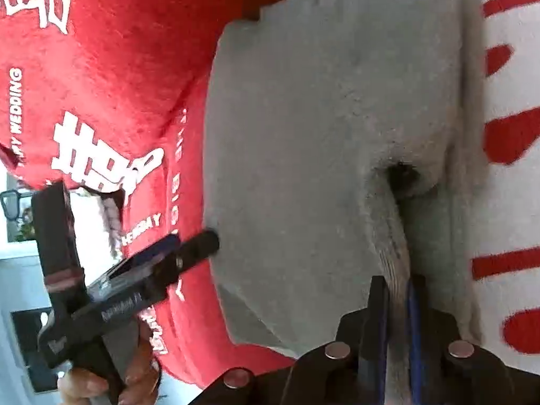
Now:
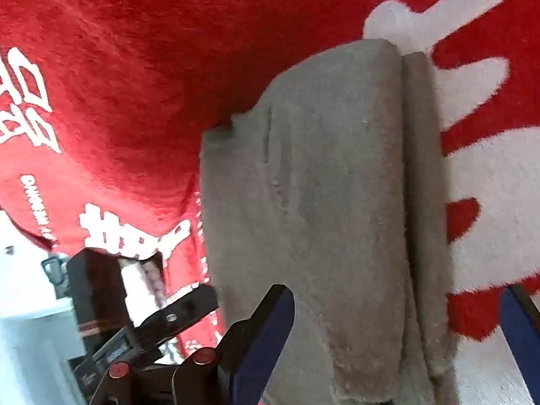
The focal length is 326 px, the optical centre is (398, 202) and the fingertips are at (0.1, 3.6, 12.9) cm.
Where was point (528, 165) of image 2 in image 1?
out of view
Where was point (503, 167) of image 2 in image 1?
[532, 26]
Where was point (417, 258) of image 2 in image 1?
[467, 74]
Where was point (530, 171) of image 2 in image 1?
out of view
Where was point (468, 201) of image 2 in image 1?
[503, 47]
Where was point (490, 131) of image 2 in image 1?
[522, 3]
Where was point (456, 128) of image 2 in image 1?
[494, 0]
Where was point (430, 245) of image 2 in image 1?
[475, 69]
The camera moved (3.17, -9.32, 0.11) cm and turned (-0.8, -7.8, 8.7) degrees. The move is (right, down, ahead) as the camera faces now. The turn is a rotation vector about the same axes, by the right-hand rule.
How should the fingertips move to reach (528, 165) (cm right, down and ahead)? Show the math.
Match in image 1: out of view, so can't triangulate
Depth ~ 12.5 cm
Right of the camera ~ 5.3 cm
Down from the camera ~ -1.5 cm
From the fingertips = (right, down, depth) - fingertips = (5.3, -1.5, 12.5) - (0.1, 3.6, 12.9) = (5.2, -5.1, -0.4) cm
Would closing now pinch that exact spot? no
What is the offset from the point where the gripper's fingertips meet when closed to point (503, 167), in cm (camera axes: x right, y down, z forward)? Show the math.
Match in image 1: (532, 26)
Lens distortion: too large to triangulate
Depth ~ 13.2 cm
Right of the camera ~ 4.4 cm
Down from the camera ~ -1.5 cm
From the fingertips = (right, down, depth) - fingertips = (4.4, -1.5, 13.2) - (0.1, 3.6, 12.9) = (4.3, -5.1, 0.3) cm
Would closing now pinch that exact spot? no
